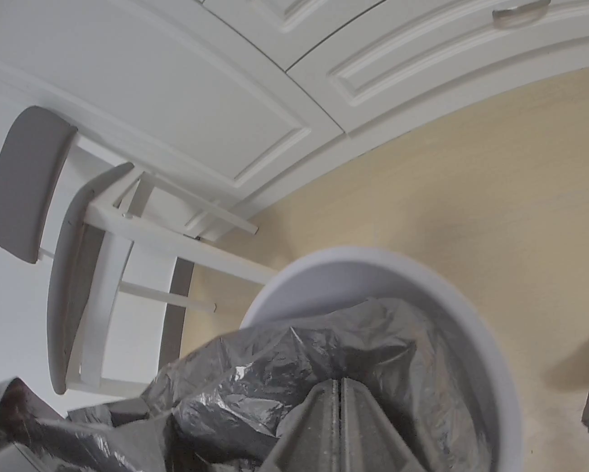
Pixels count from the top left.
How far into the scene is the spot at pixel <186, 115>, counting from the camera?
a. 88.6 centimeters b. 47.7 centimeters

b

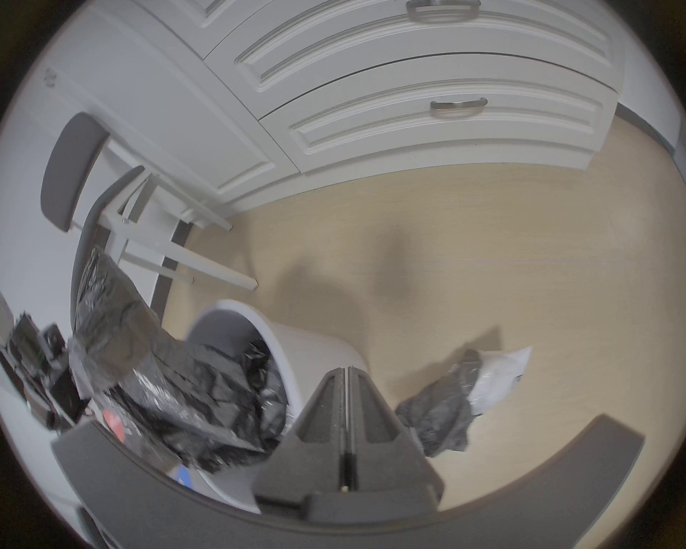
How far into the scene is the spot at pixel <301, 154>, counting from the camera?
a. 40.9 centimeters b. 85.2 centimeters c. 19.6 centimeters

a

